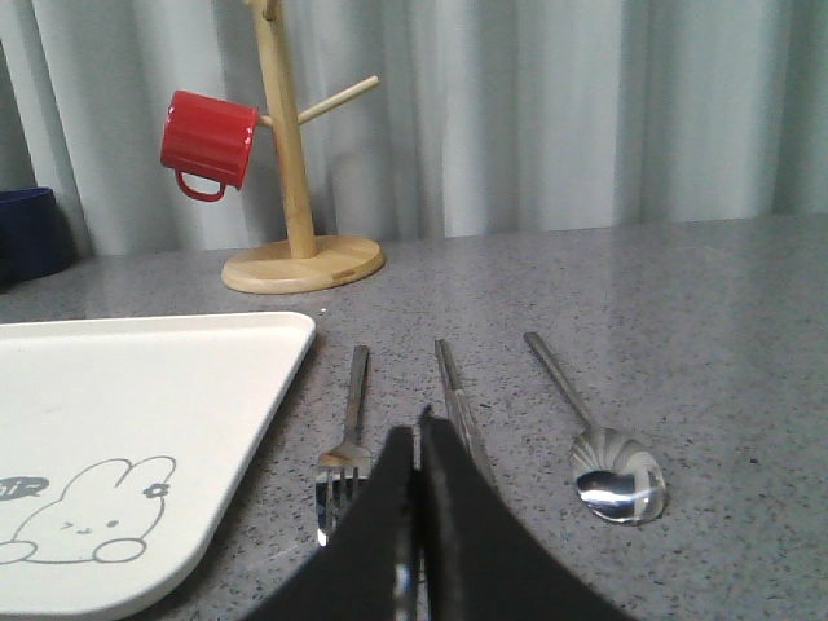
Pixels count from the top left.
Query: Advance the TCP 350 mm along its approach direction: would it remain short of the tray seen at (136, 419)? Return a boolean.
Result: False
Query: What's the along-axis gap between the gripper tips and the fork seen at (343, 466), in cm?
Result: 12.2 cm.
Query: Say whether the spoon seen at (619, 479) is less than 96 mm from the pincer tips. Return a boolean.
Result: False
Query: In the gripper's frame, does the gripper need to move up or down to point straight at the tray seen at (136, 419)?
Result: Down.
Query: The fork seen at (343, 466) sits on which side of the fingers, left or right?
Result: Left.
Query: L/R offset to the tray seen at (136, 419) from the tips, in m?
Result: Left by 0.154 m.
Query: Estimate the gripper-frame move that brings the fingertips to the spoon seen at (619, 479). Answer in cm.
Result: Right by 8.4 cm, down by 9.7 cm, forward by 12.9 cm.
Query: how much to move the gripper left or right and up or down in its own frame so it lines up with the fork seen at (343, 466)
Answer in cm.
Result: Left by 3.1 cm, down by 8.6 cm.
